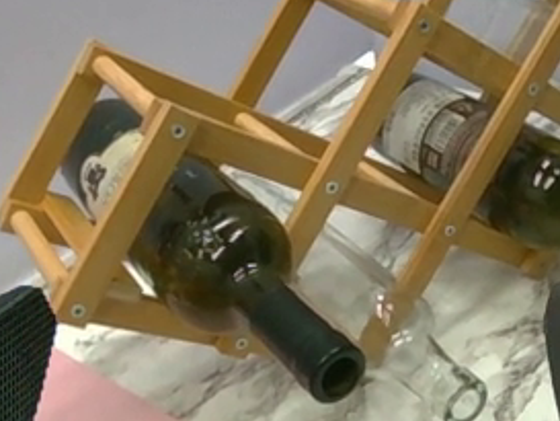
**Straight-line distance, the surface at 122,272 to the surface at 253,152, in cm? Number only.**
9.3

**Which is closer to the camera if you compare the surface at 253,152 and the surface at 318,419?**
surface at 253,152

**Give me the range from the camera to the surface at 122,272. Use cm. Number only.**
47.4

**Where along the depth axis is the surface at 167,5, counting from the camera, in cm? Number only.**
80.4

